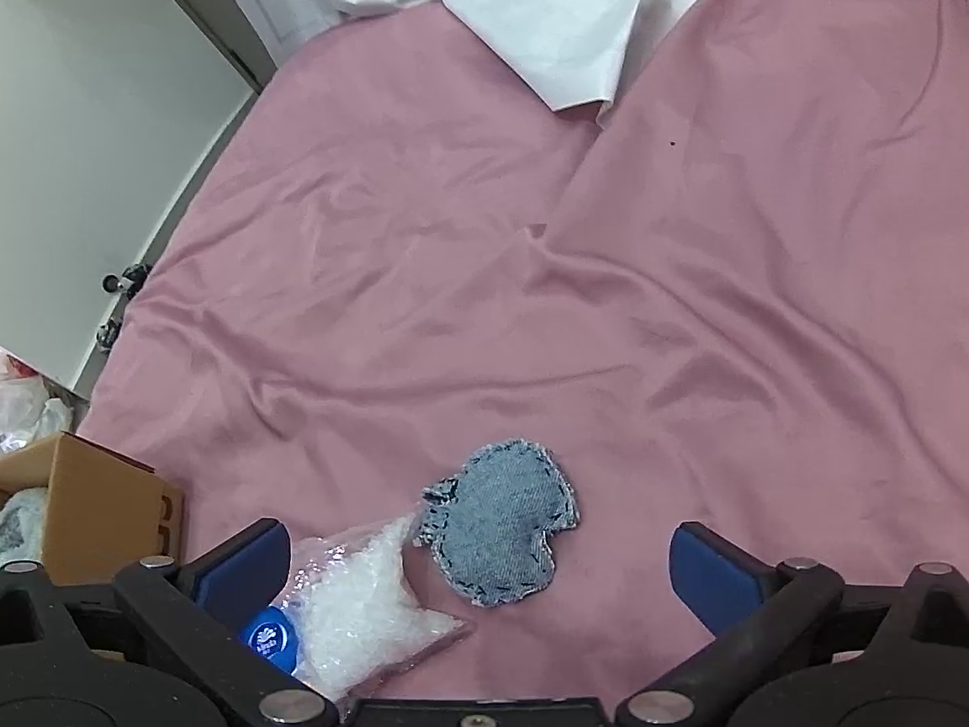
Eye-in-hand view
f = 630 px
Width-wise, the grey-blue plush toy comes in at 59 mm.
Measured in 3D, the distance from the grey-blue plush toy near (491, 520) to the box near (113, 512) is 214 mm.
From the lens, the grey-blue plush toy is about 232 mm away.
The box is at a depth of 295 mm.
